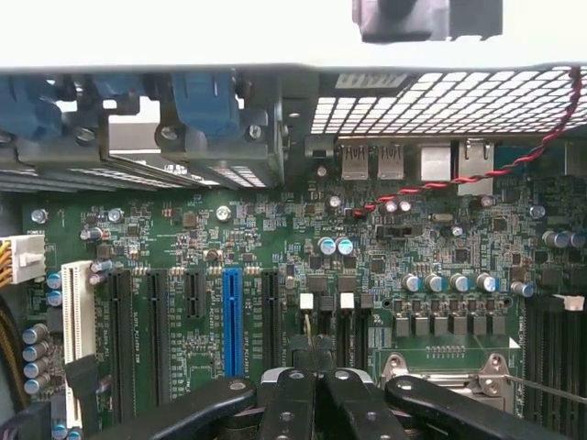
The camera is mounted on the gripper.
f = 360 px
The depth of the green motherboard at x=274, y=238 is 196 millimetres.
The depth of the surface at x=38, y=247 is 190 millimetres.
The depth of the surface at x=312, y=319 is 194 millimetres.
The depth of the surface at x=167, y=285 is 197 millimetres.
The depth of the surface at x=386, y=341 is 198 millimetres.
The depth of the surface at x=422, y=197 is 195 millimetres.
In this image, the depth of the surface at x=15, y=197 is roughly 191 millimetres.
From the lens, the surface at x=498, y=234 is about 196 millimetres away.
